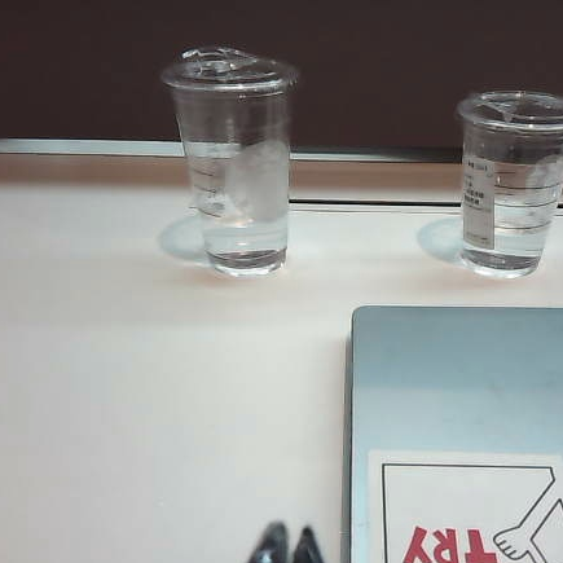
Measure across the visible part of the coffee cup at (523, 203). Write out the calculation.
Actual size ≈ 14.1 cm
Edges: (523, 275), (525, 91)
Size in the image = √((525 - 523)² + (275 - 91)²) = 184 px
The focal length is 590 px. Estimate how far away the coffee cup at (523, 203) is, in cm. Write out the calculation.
Depth = focal length · actual size / size in the image = 590 · 14.1 / 184 = 45.2 cm
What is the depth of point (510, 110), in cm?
41.5
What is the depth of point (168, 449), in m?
0.306
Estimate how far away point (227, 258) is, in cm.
45.9
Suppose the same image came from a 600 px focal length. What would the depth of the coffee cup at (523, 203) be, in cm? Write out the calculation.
Depth = focal length · actual size / size in the image = 600 · 14.1 / 184 = 46.0 cm
